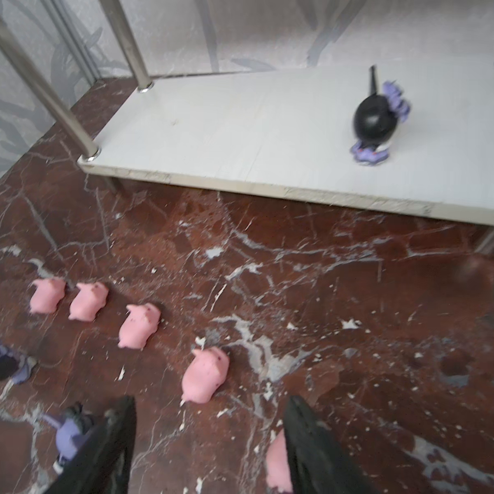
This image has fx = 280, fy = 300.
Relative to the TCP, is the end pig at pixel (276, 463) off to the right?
yes
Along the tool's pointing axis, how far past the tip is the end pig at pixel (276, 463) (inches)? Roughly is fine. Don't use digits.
two inches
